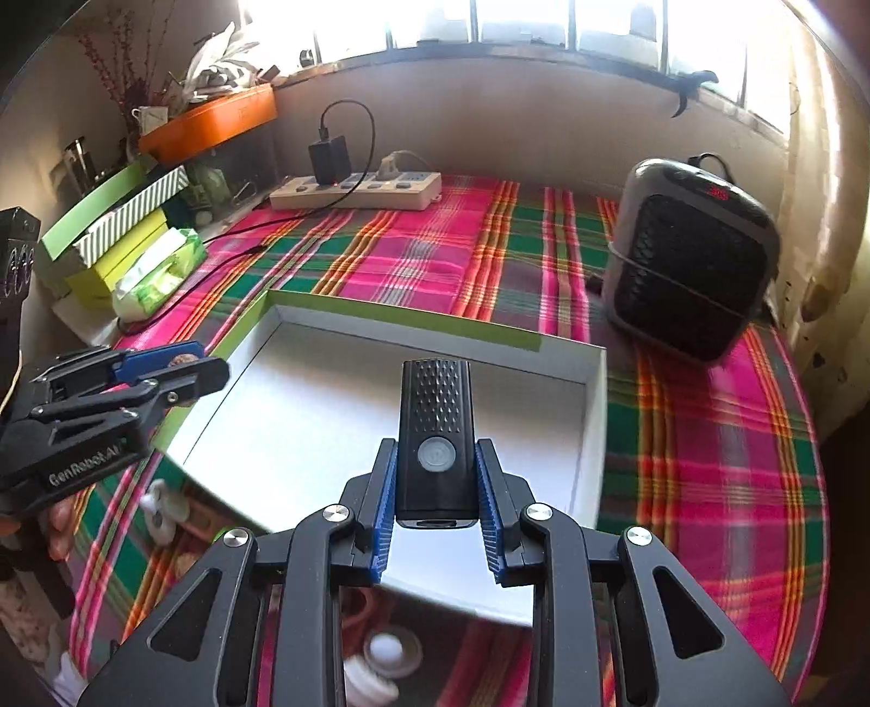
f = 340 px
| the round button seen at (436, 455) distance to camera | 4 inches. |
